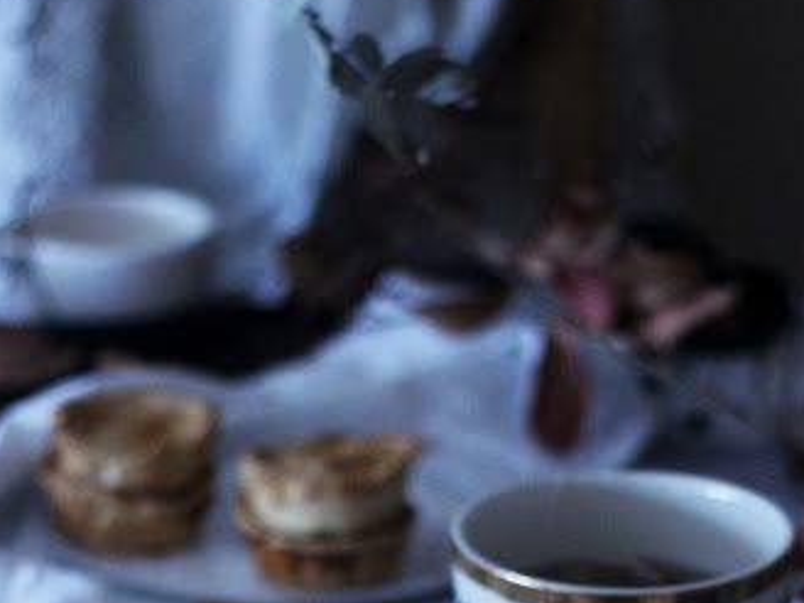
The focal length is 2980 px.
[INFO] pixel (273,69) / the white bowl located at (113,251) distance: 0.14 m
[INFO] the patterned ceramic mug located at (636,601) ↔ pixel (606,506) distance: 0.10 m
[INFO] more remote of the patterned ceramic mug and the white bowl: the white bowl
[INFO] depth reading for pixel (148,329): 1.35 m
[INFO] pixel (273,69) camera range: 1.41 m
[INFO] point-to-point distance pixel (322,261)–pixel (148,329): 0.10 m
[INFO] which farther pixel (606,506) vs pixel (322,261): pixel (322,261)
